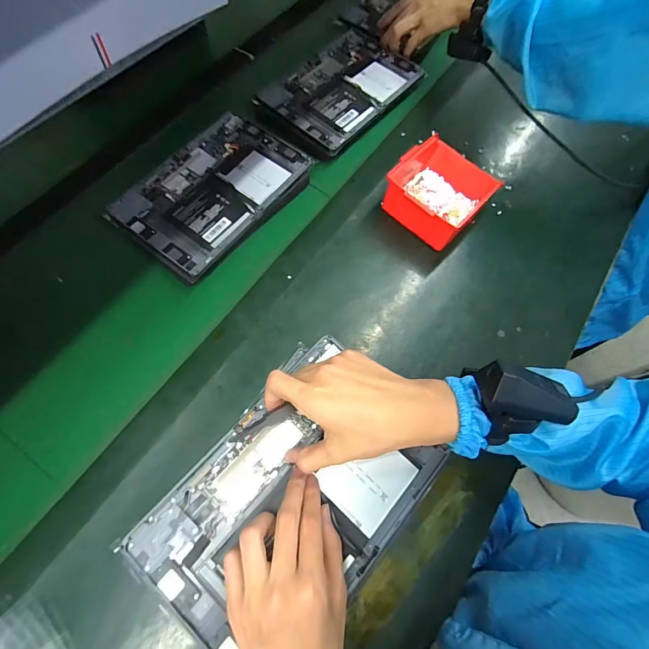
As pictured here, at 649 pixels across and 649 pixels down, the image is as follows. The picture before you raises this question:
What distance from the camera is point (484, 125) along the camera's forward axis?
61.2 centimetres

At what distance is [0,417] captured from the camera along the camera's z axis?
41.2 cm

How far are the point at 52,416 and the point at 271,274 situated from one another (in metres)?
0.305

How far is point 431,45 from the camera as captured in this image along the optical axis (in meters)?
0.680

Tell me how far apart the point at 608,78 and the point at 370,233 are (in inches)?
13.42

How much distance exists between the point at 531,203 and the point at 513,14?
25.6cm

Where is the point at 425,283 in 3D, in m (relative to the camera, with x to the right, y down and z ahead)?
(0.138, -0.057, 0.488)

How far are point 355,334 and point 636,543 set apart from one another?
30.3 cm

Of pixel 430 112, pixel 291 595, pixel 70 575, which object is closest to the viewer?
pixel 291 595

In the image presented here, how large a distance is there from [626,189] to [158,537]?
819 millimetres

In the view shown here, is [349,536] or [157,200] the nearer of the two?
[349,536]

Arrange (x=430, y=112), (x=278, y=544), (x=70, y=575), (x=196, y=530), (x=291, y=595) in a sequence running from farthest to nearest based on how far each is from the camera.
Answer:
(x=430, y=112), (x=70, y=575), (x=196, y=530), (x=278, y=544), (x=291, y=595)

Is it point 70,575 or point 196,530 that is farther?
point 70,575

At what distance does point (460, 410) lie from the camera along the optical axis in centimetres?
28.3

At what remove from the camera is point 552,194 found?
0.569 m

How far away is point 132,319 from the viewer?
1.513ft

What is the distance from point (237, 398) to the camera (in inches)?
16.44

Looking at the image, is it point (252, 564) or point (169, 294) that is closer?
point (252, 564)

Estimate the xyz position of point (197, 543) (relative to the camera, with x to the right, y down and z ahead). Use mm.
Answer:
(-106, 183, 299)

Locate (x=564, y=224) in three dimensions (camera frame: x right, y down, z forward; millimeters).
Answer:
(368, -153, 548)

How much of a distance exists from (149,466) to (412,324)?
34.9cm

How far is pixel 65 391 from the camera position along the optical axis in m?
0.424

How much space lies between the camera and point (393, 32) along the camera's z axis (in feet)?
2.095
